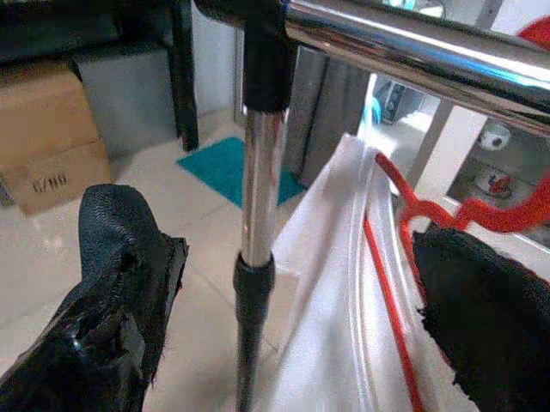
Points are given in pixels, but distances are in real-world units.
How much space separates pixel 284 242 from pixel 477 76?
34.4 cm

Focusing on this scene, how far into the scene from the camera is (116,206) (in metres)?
0.086

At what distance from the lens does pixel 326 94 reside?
3.531ft

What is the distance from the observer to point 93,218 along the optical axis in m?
0.081

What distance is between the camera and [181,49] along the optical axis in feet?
4.135

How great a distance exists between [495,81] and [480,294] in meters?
0.064

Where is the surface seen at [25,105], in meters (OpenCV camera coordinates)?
(-0.731, -0.281, 1.013)

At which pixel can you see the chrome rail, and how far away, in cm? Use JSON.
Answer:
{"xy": [404, 51], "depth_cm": 11.5}

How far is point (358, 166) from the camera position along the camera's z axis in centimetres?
25.0

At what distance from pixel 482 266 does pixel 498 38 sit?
7.0 centimetres

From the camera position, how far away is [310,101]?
1122mm

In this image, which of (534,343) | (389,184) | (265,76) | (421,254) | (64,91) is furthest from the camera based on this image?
(64,91)

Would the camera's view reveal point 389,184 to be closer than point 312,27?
No

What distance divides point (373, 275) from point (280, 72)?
150 millimetres

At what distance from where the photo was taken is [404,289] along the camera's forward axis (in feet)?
0.676

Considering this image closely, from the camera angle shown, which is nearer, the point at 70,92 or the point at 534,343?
the point at 534,343

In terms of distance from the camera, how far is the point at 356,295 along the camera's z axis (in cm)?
24.5

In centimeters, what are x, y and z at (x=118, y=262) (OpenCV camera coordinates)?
(-3.3, 1.3, 7.2)
